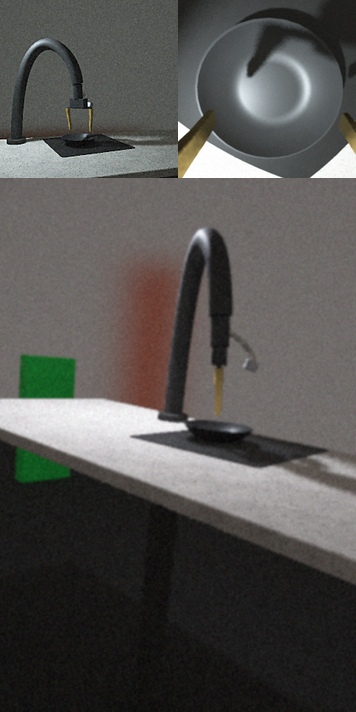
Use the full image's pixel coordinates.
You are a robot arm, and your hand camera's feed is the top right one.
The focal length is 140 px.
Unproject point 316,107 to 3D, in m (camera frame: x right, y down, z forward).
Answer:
(0.061, 0.023, 0.162)

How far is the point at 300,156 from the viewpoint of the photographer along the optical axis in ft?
0.675

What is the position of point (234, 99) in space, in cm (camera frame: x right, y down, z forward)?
(-4.2, 1.4, 17.6)

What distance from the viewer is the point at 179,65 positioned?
0.171m

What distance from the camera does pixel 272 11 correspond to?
0.146 metres

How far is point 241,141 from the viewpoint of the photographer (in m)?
0.171

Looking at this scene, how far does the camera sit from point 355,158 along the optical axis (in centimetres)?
20.9

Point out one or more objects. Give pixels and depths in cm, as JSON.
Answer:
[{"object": "bowl", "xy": [269, 87], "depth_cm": 16.9}]

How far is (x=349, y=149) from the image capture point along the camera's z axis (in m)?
0.202

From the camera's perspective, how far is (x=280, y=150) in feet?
0.550

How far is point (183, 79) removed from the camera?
6.95 inches
